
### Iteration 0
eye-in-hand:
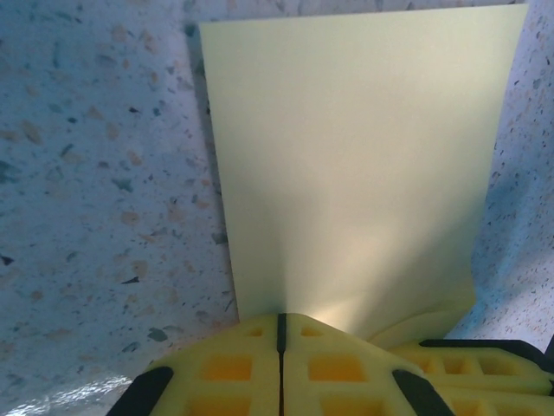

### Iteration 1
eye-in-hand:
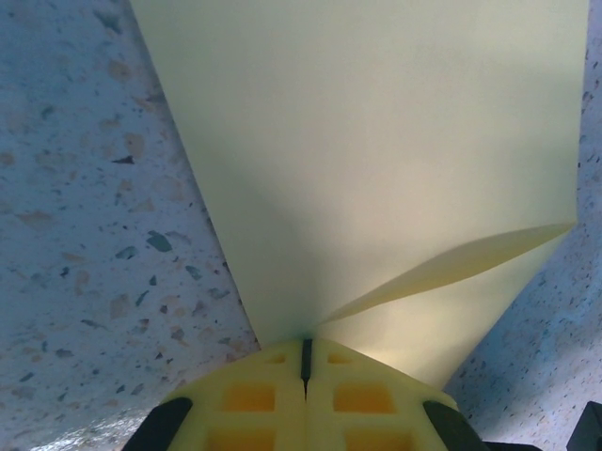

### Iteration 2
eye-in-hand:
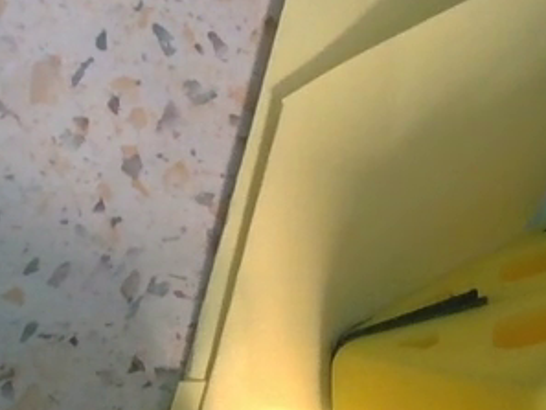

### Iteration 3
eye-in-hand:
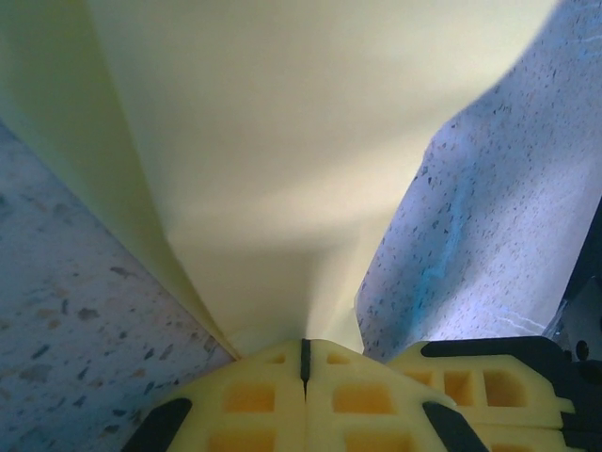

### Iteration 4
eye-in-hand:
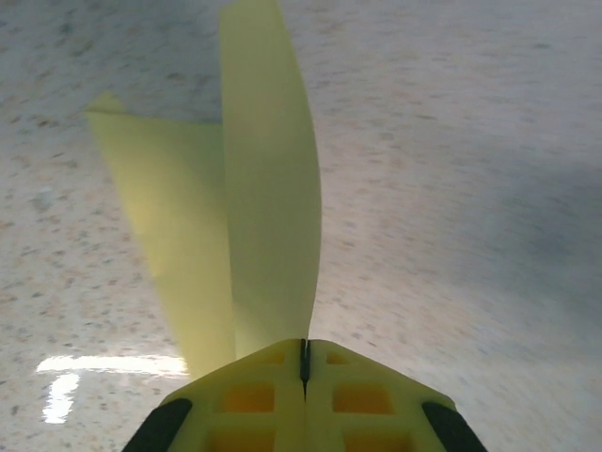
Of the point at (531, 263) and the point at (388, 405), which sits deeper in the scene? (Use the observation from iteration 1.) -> the point at (531, 263)
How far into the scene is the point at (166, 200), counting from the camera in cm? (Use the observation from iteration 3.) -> approx. 5.6 centimeters
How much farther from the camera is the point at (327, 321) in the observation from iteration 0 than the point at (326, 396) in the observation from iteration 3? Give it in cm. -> 3.8 centimeters
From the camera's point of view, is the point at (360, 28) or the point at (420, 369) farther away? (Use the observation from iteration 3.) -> the point at (420, 369)
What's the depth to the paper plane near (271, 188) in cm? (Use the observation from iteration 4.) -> approx. 18.6 centimeters
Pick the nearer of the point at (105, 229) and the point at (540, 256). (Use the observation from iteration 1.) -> the point at (105, 229)
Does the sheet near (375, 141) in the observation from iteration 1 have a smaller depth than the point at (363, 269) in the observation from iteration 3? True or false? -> true
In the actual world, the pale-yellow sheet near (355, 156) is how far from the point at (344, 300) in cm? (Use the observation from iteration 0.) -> approx. 4.5 centimeters
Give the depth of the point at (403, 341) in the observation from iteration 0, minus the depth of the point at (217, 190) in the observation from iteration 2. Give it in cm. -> 3.8 centimeters
